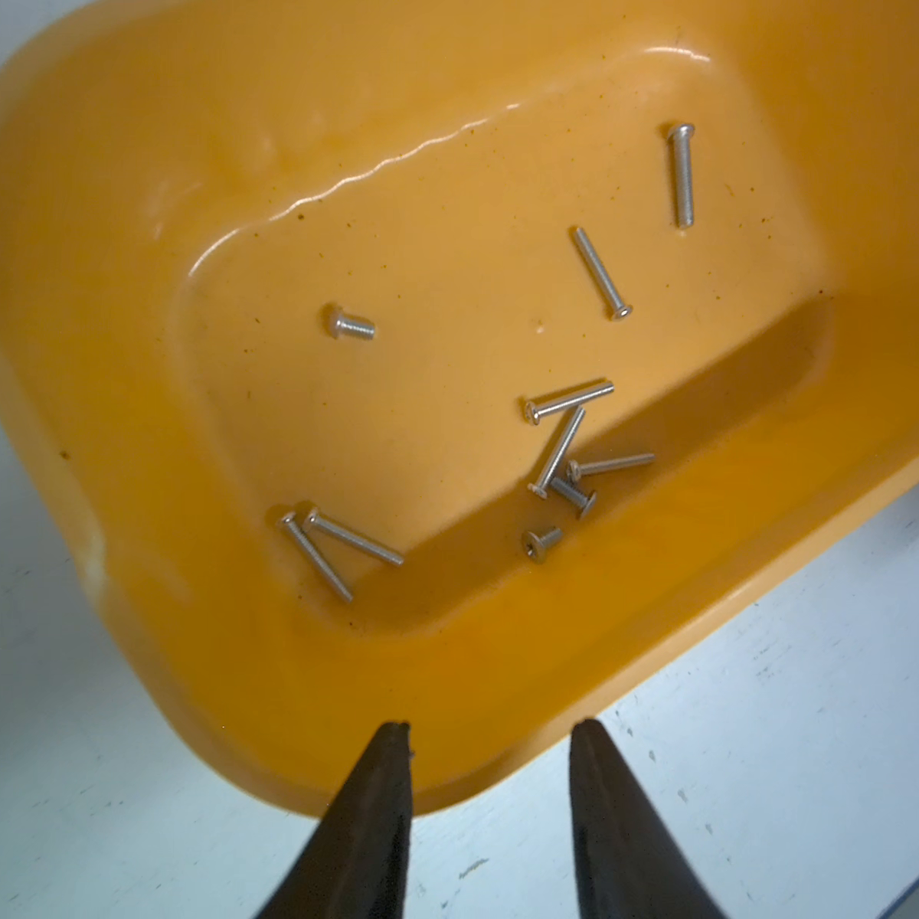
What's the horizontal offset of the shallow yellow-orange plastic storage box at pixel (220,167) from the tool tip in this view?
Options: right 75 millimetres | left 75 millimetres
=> left 75 millimetres
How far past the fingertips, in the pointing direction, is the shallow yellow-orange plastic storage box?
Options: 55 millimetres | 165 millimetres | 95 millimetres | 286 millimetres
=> 95 millimetres
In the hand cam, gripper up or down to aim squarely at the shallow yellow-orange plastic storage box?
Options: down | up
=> up
